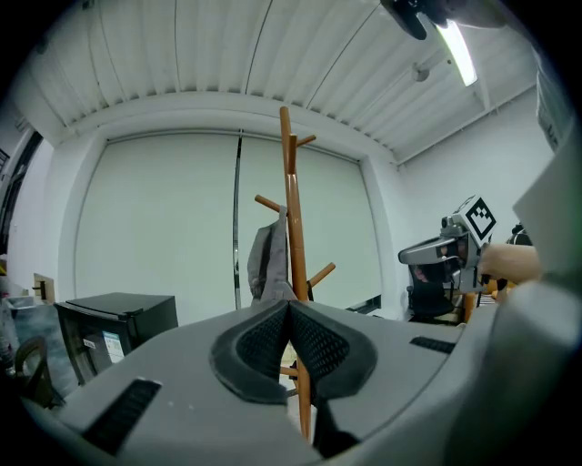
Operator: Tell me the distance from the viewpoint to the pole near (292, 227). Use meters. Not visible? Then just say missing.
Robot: The pole near (292, 227) appears at a camera distance of 0.31m.
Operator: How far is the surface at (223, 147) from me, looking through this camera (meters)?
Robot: The distance between the lens and the surface at (223, 147) is 1.22m.
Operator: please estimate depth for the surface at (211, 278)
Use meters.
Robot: Seen from the camera, the surface at (211, 278) lies at a depth of 0.96m.
